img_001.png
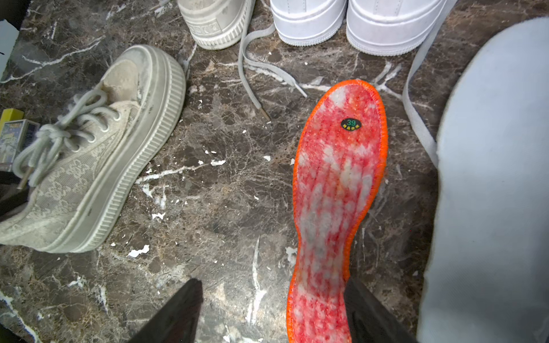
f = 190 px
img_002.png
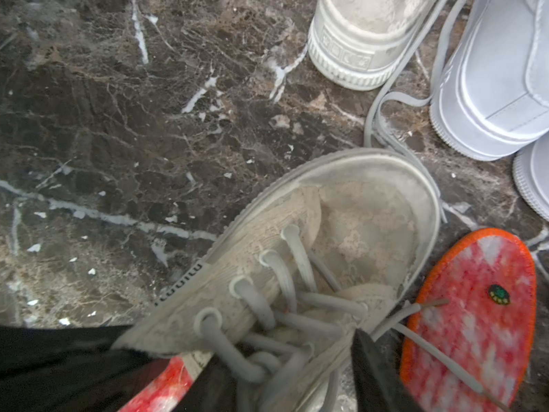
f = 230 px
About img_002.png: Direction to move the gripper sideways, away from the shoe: left.
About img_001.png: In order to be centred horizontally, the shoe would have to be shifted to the left.
